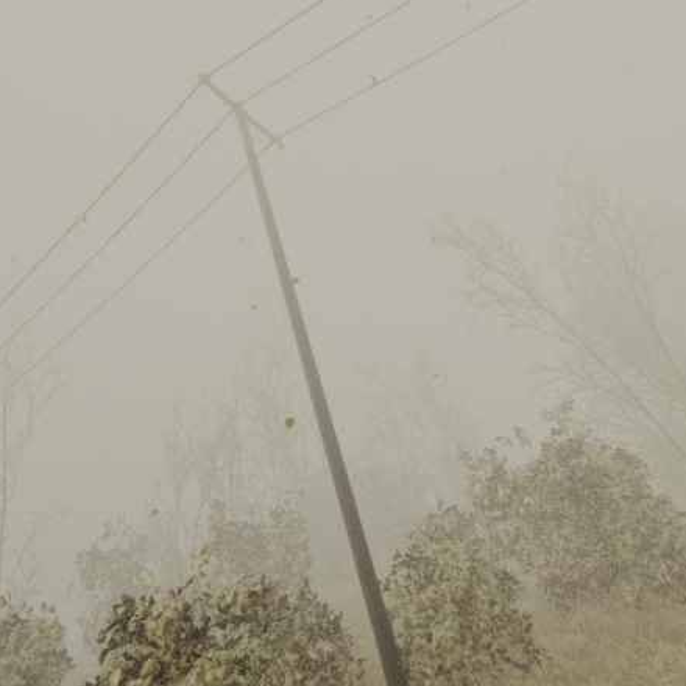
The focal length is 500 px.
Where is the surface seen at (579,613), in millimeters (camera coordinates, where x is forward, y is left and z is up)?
(9138, -3978, -4607)

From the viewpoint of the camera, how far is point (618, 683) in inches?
289

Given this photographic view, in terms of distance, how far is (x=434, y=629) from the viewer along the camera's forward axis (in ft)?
26.0

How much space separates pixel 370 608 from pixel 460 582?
1438 millimetres

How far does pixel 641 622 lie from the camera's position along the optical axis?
843 cm

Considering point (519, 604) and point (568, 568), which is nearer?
point (568, 568)

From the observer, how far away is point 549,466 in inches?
397

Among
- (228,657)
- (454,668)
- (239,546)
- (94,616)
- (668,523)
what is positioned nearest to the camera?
(228,657)

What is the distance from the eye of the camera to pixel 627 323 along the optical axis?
16.0 m

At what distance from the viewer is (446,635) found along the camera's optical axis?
7325 millimetres

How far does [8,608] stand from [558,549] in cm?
1023

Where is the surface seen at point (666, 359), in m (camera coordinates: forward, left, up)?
(14.91, -9.10, -0.44)

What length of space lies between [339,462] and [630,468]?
18.4 ft

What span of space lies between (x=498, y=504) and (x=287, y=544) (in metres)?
7.37

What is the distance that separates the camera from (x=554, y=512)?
33.9ft

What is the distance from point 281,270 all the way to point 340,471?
398cm

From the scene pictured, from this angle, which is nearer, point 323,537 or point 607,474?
point 607,474

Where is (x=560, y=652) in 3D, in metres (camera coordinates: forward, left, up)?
(8.54, -3.41, -4.92)

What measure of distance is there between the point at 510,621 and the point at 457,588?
1.23m

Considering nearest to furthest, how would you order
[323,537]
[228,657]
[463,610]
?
[228,657] → [463,610] → [323,537]

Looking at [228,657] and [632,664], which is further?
[632,664]

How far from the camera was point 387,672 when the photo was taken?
7.58 metres

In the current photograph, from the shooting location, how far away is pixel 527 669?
776 centimetres
